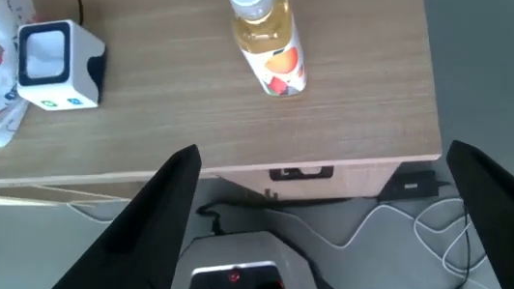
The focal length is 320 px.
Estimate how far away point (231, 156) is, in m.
0.437
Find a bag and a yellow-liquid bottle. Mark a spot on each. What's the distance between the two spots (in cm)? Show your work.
Bag: pixel (5, 109), depth ≈ 47.8 cm
Yellow-liquid bottle: pixel (263, 22), depth ≈ 30.2 cm
Gap across the image ≈ 41.7 cm
Depth gap = 47.8 − 30.2 = 17.6 cm
Distance = √(gap across the image² + depth gap²) = √(41.7² + 17.6²) = 45.3 cm
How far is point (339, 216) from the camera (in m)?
1.126
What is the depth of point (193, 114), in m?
0.454
